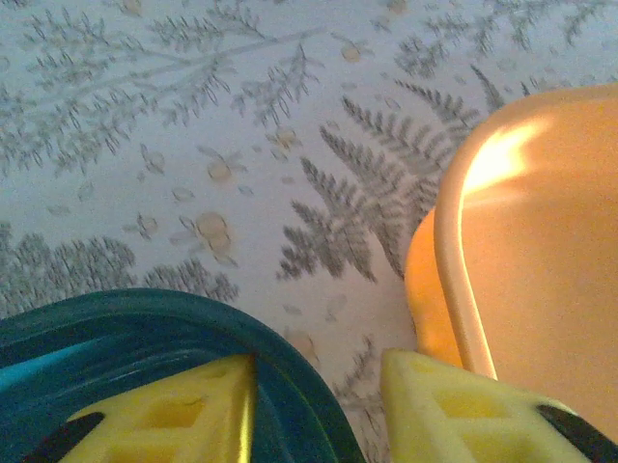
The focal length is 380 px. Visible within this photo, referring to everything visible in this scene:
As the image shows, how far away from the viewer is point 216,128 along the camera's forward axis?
0.166 metres

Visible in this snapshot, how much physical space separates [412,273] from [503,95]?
10.9cm

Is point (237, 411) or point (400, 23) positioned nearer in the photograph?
point (237, 411)

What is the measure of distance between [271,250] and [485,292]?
3.55 inches

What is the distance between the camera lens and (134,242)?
149 mm

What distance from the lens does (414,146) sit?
0.573 feet

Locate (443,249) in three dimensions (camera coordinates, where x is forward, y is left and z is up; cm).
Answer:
(9.8, -3.4, -0.5)

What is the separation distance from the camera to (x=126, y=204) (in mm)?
152

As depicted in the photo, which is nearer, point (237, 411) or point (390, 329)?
point (237, 411)

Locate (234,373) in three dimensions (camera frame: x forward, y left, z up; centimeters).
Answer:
(7.9, 1.6, -3.0)

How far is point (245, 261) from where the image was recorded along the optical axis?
152mm

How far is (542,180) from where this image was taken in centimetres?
16.3

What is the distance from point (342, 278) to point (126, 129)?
0.112 metres

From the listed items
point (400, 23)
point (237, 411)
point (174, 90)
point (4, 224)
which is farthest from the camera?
point (400, 23)

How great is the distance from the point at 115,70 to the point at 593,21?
0.253 m

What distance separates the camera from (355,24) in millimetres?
190

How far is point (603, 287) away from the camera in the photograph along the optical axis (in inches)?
6.36

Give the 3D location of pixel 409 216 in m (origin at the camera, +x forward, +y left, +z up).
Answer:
(0.165, -0.043, 0.007)

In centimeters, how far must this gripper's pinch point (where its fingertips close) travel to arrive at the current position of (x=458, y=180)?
6.3

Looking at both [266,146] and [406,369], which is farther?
[266,146]

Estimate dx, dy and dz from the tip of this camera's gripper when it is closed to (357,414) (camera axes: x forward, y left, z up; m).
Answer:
(0.047, -0.015, -0.034)

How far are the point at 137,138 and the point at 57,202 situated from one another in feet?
0.133

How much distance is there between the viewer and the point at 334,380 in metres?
0.143

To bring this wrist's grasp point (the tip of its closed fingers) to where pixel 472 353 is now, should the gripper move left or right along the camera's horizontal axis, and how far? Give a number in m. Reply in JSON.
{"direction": "right", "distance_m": 0.036}

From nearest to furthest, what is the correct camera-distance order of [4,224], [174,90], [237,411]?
[237,411] → [4,224] → [174,90]

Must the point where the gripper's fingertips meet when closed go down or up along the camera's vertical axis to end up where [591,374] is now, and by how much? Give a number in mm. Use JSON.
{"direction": "down", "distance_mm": 23}

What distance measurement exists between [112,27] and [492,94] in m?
0.186
